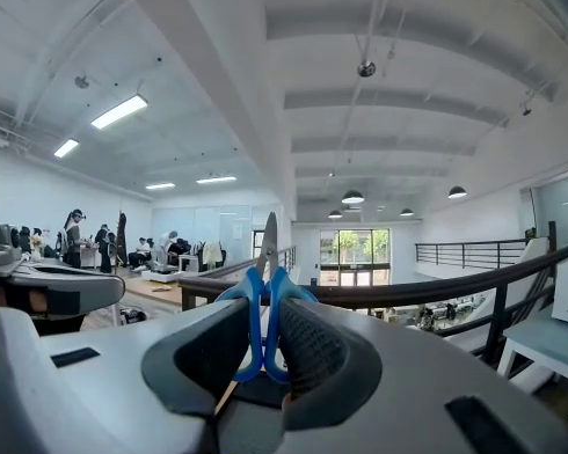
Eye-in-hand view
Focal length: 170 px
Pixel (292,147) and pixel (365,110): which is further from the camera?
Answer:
pixel (292,147)
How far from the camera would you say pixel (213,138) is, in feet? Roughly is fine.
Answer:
13 ft
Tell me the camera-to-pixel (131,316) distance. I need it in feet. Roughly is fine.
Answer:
6 ft
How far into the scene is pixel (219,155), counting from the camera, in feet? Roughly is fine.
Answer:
16 ft
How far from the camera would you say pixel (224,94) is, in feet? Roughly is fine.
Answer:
3 ft
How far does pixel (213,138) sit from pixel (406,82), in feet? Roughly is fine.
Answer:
14 ft
